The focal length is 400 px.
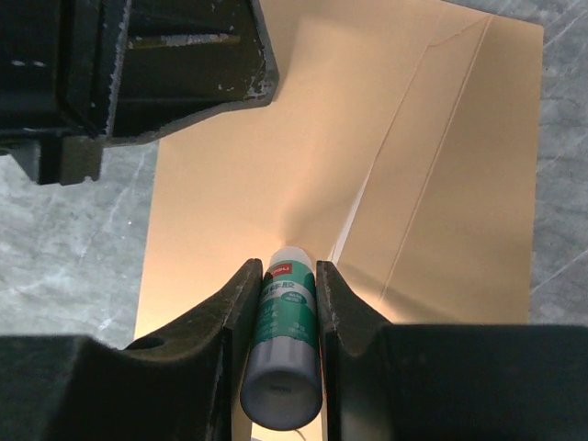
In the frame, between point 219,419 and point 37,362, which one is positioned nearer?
point 37,362

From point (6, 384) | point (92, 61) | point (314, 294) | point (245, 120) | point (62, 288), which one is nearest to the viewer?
point (6, 384)

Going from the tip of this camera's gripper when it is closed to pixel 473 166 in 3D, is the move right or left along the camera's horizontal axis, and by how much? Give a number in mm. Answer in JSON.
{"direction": "right", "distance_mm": 69}

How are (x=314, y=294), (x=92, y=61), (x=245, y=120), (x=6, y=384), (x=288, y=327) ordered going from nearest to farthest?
(x=6, y=384)
(x=92, y=61)
(x=288, y=327)
(x=314, y=294)
(x=245, y=120)

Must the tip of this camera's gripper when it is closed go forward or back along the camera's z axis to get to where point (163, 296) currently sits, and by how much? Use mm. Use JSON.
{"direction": "forward", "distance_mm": 48}

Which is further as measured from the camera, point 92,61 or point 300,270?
point 300,270

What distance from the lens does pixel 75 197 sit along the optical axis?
0.189 m

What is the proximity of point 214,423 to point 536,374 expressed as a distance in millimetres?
59

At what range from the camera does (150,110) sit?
0.336ft

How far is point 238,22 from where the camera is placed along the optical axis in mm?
113

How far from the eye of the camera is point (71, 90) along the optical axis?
6.7 cm

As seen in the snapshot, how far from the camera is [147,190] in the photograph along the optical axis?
0.181 meters

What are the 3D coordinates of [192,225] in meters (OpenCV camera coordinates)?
(-0.046, 0.002, 0.181)

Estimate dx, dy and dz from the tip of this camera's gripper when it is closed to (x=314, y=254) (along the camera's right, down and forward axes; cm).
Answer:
(1.0, -0.3, 2.5)

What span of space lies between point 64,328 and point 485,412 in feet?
0.784

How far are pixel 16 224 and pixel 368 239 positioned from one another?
6.84 inches

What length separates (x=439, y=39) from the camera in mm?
137

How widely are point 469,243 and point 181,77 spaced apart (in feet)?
0.404

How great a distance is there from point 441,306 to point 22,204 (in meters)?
0.203

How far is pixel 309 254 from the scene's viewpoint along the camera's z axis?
6.86 inches

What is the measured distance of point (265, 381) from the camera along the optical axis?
9.3 cm

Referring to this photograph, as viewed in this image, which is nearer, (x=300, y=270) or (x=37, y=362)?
(x=37, y=362)

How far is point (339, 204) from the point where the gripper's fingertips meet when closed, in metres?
0.035

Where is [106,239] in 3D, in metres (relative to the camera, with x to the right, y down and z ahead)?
(-0.090, 0.009, 0.194)

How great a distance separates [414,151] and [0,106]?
0.130 m

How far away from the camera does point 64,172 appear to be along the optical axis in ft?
0.213

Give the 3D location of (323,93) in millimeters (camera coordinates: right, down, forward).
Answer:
(11, -48, 151)
